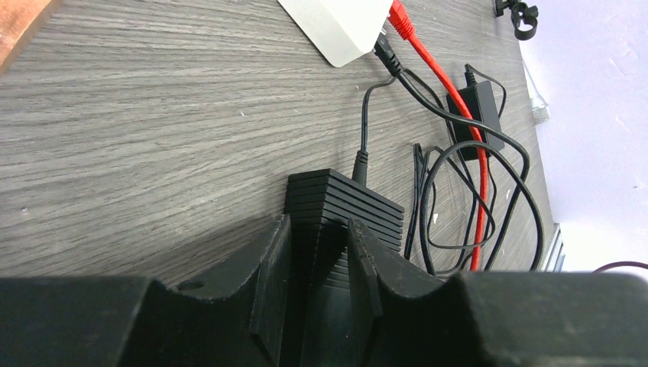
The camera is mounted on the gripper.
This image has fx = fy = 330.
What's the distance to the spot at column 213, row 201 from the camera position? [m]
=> 0.133 metres
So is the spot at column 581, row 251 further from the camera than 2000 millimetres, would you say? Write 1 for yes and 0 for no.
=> 0
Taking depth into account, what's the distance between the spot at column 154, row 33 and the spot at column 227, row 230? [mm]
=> 81 millimetres
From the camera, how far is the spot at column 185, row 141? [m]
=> 0.128 metres
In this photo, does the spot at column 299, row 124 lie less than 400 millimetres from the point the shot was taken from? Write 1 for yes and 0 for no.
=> 1
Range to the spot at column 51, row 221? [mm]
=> 95 millimetres
